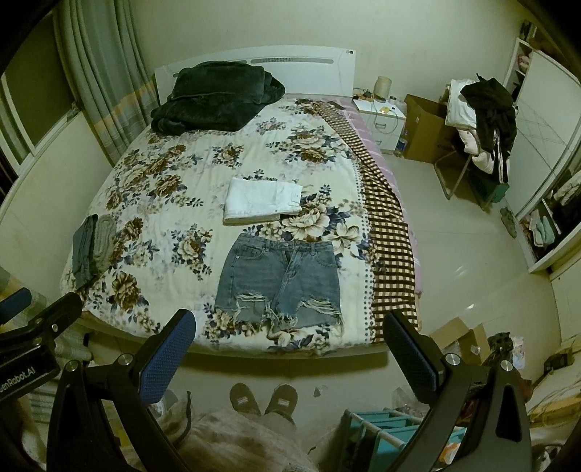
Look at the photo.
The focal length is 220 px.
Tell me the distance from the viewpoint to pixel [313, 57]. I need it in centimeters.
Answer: I'd say 152.3 centimeters.
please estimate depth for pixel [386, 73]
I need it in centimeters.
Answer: Close to 161.6 centimeters.
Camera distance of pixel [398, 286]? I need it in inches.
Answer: 33.0 inches, roughly.
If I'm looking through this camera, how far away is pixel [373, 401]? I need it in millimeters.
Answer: Pixel [373, 401] sits about 1012 millimeters away.
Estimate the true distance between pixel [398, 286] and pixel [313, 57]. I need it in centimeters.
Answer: 206.0 centimeters
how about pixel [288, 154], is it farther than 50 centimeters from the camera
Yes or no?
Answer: Yes.
